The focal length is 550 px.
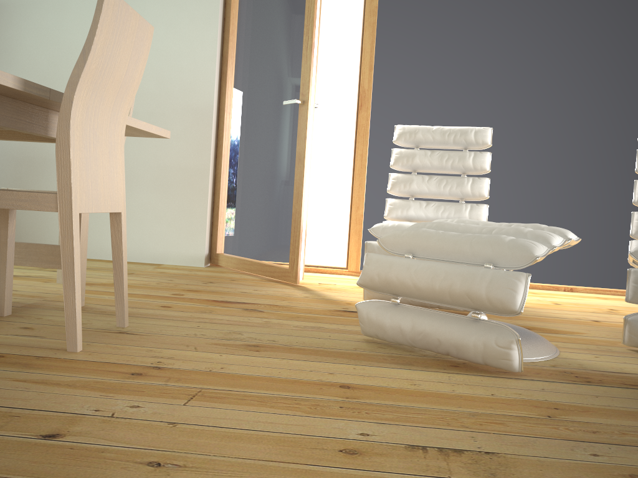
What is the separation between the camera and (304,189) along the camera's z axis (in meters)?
3.00

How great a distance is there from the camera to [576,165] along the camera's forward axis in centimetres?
355

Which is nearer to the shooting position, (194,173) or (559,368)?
(559,368)

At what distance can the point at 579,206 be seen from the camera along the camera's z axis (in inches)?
140

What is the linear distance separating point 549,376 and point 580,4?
2837 mm

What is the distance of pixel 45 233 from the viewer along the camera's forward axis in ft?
12.1

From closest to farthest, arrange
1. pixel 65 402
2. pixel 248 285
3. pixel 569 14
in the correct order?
pixel 65 402, pixel 248 285, pixel 569 14

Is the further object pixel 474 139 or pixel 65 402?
pixel 474 139

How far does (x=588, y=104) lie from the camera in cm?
354

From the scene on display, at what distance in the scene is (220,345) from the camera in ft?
5.63

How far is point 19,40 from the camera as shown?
3654 millimetres

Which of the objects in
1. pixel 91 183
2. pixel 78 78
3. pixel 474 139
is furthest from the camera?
pixel 474 139

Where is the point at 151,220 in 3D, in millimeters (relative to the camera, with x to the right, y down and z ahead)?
(-1096, -12, 3619)

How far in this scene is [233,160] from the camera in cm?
355

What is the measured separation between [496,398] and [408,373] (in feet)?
0.83

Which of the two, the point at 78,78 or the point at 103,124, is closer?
the point at 78,78

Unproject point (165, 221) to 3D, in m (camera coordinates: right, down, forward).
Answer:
(-1.00, -0.01, 3.61)

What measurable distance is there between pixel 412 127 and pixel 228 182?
48.2 inches

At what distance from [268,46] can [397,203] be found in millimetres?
1218

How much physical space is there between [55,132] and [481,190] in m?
2.15

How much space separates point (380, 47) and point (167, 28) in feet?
4.56

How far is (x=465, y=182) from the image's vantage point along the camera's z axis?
3.07 metres

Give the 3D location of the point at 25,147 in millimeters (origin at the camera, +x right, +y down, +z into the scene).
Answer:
(-1953, -501, 3671)
